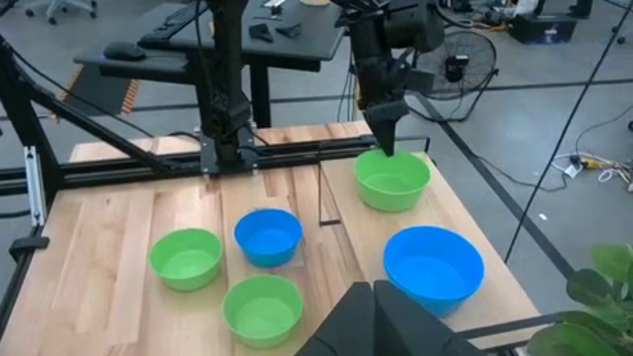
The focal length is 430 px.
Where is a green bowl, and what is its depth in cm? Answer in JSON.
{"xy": [263, 302], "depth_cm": 69.2}
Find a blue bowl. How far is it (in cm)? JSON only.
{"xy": [270, 231], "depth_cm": 82.0}
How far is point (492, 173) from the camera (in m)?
2.507
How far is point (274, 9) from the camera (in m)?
1.370
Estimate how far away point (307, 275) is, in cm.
74.7
